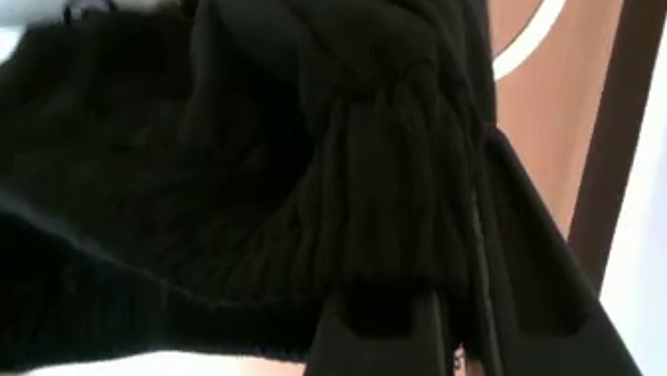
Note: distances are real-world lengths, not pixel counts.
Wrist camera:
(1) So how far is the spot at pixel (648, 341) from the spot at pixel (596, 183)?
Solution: ~209 millimetres
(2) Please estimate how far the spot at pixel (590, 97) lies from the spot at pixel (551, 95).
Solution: ~58 millimetres
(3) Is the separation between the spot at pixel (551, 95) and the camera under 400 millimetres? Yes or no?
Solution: No
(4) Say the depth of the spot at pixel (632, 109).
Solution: ~772 millimetres
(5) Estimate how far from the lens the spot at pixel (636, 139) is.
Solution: ~775 millimetres
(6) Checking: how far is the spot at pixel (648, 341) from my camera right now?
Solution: ~725 millimetres
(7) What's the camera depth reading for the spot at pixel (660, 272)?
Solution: ~718 millimetres
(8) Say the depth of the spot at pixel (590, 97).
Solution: ~807 millimetres
